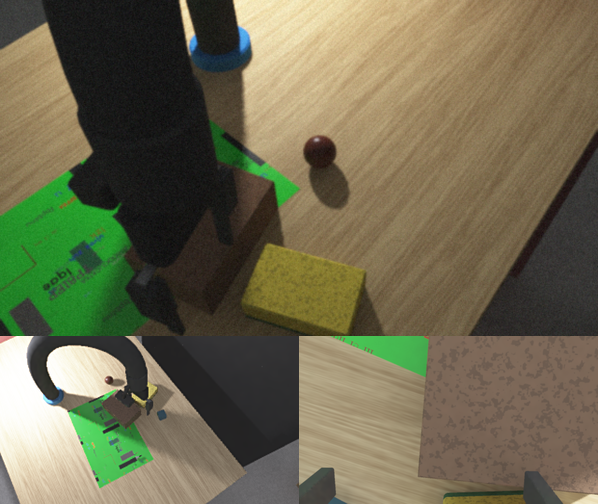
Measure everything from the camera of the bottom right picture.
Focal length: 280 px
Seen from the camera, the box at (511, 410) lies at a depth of 13.0 cm.
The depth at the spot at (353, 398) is 18.5 cm.
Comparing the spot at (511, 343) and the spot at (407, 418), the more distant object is the spot at (407, 418).
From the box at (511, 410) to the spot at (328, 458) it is 13.2 cm.
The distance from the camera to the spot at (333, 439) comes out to 19.0 cm.
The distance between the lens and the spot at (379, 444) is 18.9 cm.
